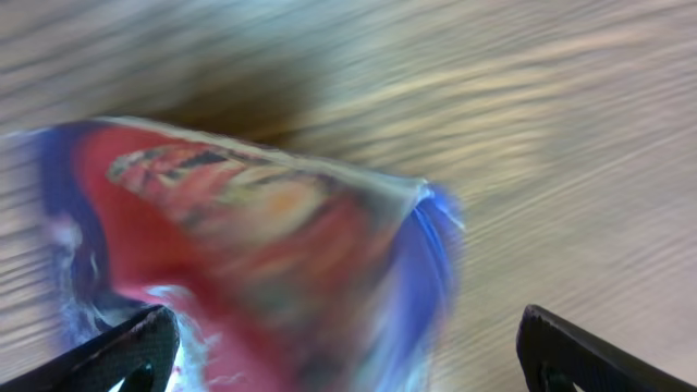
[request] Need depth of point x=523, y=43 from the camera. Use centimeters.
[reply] The camera is 17.2 centimeters from point x=523, y=43.
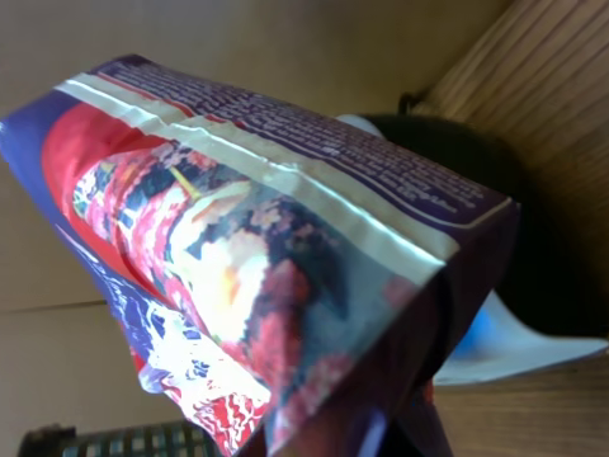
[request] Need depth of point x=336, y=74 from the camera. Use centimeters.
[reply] The camera is 21.2 centimeters from point x=336, y=74.
